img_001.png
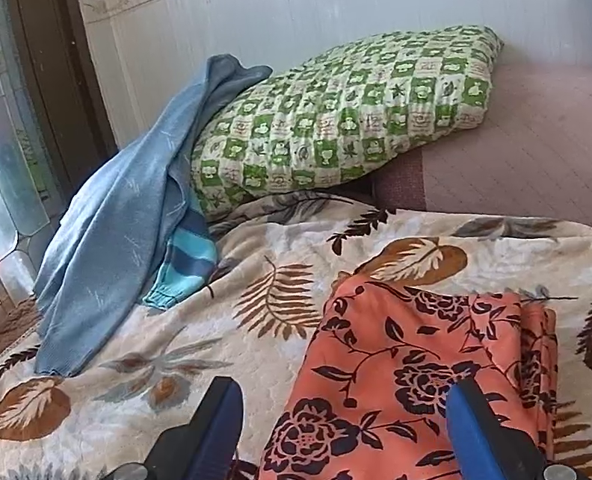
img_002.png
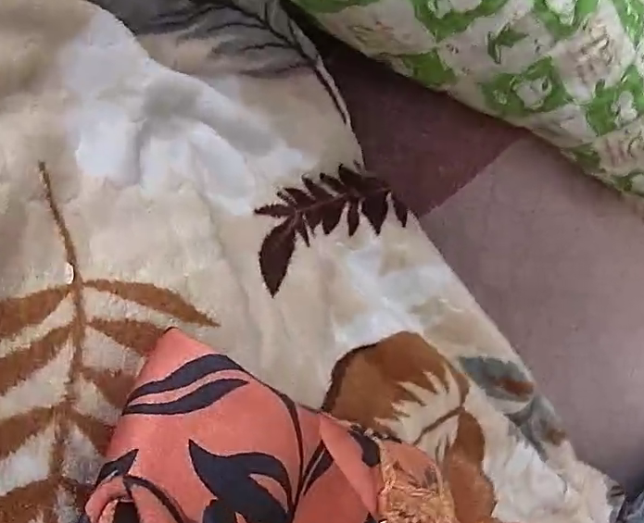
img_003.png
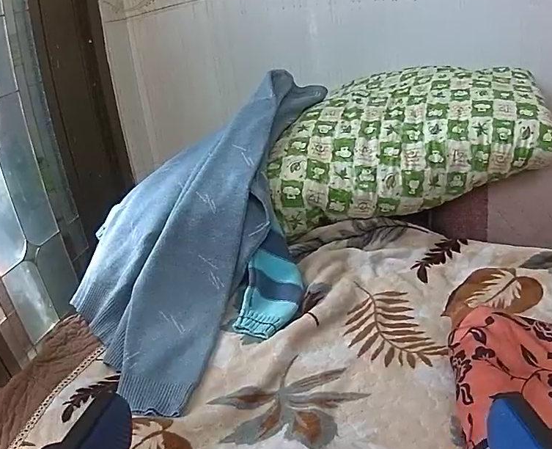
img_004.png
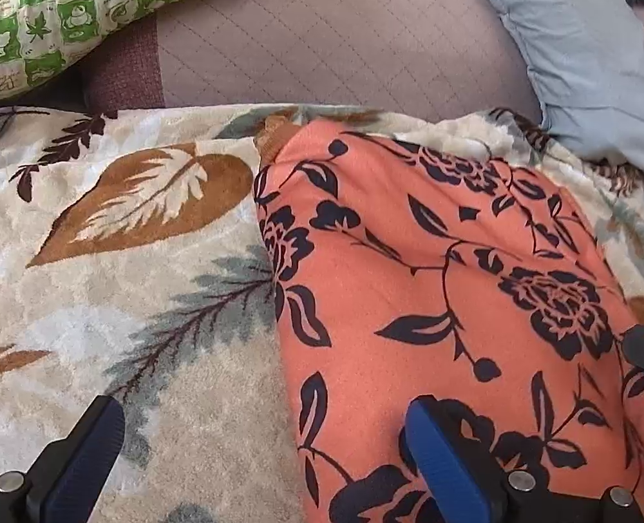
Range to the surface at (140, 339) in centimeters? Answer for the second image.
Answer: approx. 16.6 centimetres
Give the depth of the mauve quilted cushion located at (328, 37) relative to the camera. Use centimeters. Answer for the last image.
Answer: approx. 37.1 centimetres
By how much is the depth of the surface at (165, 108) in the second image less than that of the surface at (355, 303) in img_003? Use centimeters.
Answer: 41.1 centimetres
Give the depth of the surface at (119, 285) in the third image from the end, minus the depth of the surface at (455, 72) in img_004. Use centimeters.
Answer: -25.0 centimetres
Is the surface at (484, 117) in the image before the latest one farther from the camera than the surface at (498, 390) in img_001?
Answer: yes
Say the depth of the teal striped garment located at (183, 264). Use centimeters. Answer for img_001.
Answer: approx. 69.4 centimetres
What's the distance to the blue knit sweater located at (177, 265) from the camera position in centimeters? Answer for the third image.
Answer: approx. 64.4 centimetres
